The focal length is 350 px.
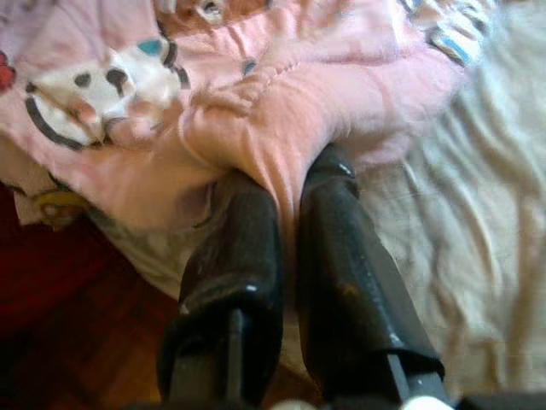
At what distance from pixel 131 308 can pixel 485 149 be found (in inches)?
32.73

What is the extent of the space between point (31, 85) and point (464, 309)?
465mm

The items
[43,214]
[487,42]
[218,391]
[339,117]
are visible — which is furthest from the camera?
[487,42]

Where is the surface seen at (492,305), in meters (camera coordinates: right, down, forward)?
(0.214, 0.099, 0.321)

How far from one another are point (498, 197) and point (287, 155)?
1.293ft

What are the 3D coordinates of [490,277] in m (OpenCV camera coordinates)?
(0.220, 0.074, 0.333)

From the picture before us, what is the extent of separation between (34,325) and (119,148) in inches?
30.37

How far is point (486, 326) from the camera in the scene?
314mm

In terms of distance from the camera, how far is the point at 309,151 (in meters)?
0.076

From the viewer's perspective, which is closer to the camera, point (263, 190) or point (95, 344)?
point (263, 190)

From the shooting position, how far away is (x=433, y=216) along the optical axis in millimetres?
365

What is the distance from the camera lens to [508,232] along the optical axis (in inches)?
13.97

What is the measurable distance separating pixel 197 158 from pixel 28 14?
0.489m

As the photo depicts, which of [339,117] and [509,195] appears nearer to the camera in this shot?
[339,117]

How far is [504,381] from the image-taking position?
296 mm

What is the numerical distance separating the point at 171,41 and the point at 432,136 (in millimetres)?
335

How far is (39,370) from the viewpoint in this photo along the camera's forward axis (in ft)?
2.740

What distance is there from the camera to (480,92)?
0.449 m

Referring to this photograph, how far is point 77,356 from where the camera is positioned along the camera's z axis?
0.841 meters

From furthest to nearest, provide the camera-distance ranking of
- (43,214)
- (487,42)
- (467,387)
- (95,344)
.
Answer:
(95,344) > (487,42) > (43,214) > (467,387)

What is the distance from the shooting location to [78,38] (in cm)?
38.3

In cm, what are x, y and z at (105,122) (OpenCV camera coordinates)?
(-15.9, -7.7, 32.6)

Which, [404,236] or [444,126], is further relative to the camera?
[444,126]
